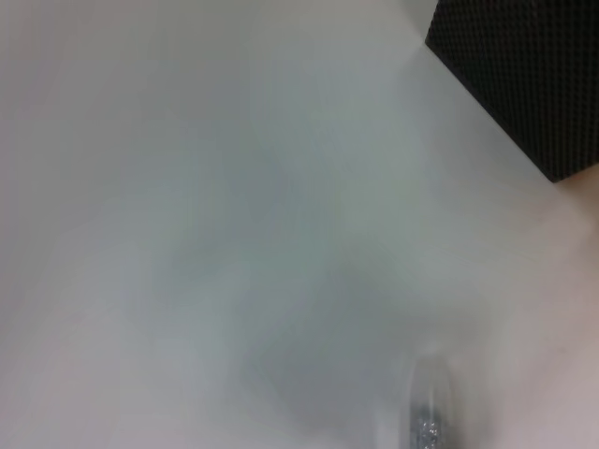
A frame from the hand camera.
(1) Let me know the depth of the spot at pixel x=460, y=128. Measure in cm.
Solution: 21.1 cm
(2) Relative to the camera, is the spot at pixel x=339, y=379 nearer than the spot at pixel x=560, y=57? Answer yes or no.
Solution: no
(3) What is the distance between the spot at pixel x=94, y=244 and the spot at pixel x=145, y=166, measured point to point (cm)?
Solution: 3.5 cm
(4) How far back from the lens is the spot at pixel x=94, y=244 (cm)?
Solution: 21.7 cm
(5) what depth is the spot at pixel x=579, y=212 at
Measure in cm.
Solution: 20.5 cm
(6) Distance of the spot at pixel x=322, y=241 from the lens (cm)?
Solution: 21.0 cm
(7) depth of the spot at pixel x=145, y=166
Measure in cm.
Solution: 21.9 cm
